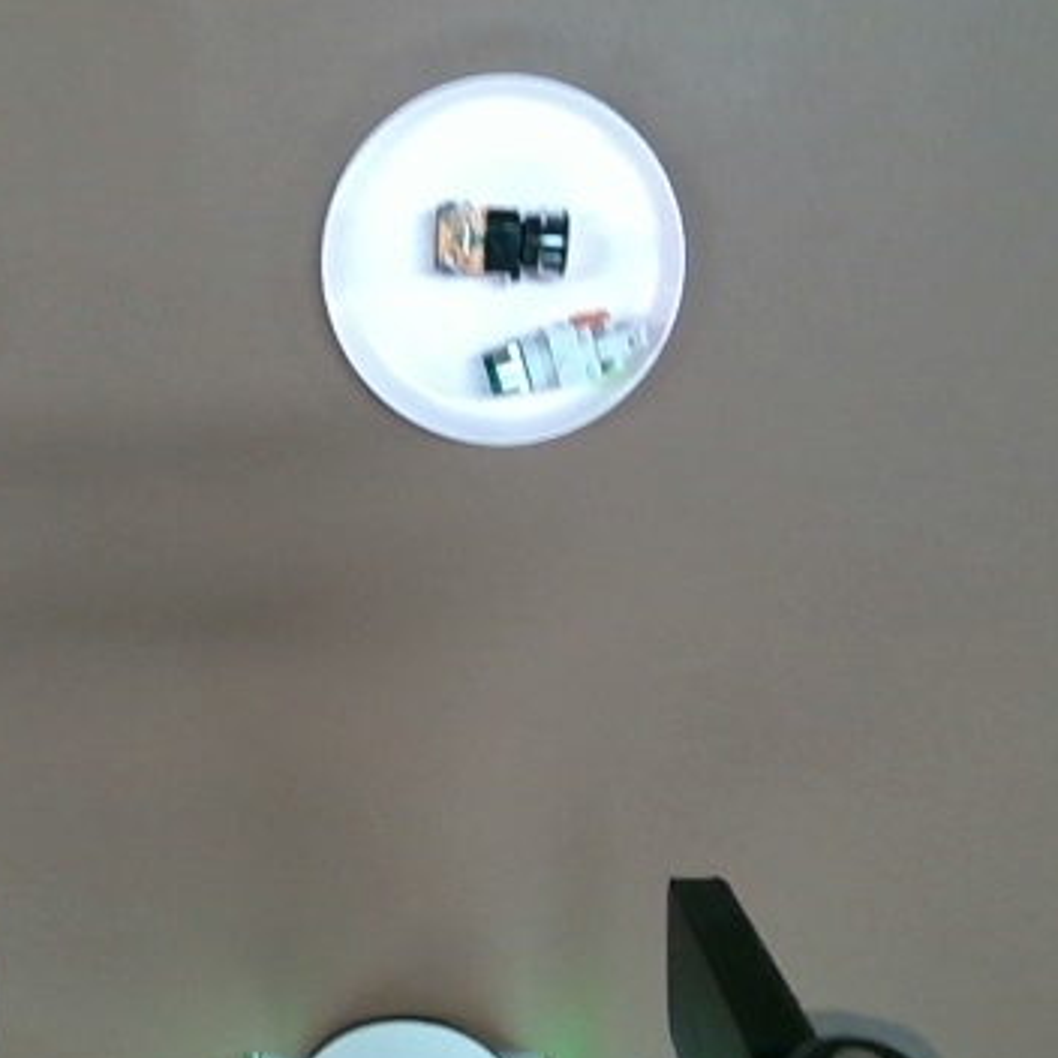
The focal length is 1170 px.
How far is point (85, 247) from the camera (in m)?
0.61
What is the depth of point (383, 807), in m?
0.68
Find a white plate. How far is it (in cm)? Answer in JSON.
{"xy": [524, 142], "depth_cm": 59.0}
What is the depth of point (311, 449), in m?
0.63
